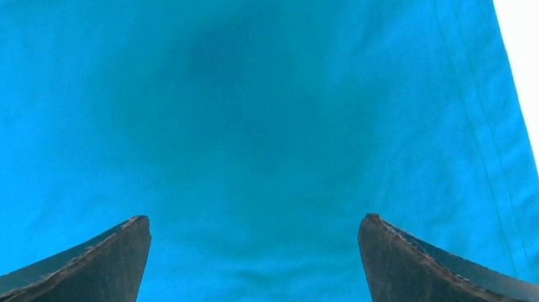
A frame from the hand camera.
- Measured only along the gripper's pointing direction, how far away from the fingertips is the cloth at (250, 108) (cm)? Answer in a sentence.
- Measured along the approach axis, the fingertips are short of the cloth by 5.2 cm.
